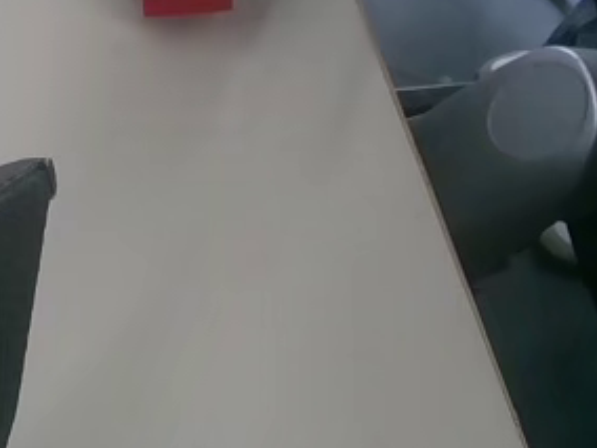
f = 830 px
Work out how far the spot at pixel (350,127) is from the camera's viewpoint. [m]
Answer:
About 0.252 m.
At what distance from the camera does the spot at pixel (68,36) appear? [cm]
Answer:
About 25.7 cm.
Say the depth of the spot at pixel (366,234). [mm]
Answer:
About 235 mm.
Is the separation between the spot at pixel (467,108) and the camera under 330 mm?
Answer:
No.
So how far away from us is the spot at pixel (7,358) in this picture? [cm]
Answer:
About 8.2 cm.
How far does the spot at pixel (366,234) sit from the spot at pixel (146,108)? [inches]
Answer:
About 3.0 in.
